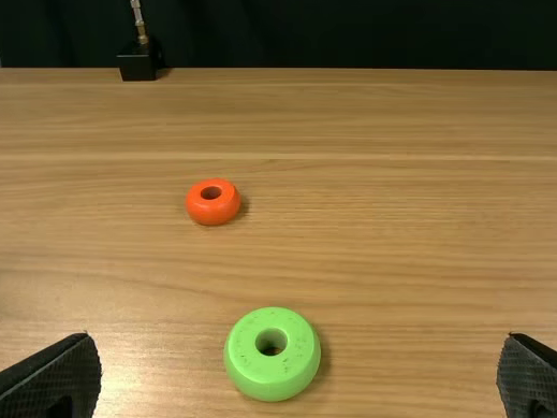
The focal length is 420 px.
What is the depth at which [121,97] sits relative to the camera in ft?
1.73

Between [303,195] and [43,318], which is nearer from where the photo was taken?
[43,318]

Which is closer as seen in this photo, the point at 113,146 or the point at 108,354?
the point at 108,354

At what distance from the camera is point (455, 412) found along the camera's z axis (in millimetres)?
214

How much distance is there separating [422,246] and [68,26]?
670 mm

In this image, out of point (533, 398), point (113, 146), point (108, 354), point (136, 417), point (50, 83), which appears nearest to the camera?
point (533, 398)

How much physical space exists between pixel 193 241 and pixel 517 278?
9.26 inches

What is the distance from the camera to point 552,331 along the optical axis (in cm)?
24.7

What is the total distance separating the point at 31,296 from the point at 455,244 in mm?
302

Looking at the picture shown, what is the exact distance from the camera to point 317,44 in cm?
67.1

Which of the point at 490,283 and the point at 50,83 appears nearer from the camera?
the point at 490,283

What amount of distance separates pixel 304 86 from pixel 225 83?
0.341 ft

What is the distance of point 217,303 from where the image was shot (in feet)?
0.91

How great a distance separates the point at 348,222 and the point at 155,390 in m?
0.18

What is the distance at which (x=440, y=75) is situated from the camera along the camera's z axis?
0.55m

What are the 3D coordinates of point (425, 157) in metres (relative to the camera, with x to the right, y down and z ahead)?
(0.144, -0.050, 0.400)

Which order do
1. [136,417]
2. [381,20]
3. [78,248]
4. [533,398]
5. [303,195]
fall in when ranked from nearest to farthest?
[533,398] → [136,417] → [78,248] → [303,195] → [381,20]

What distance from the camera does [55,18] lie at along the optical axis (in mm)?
678

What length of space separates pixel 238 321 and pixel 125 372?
0.07 m

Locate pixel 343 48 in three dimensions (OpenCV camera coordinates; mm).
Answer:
(107, -260, 670)

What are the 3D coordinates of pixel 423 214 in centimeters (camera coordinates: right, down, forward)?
(11.8, 0.4, 33.6)

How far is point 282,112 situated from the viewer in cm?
48.3

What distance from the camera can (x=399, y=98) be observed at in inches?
19.81
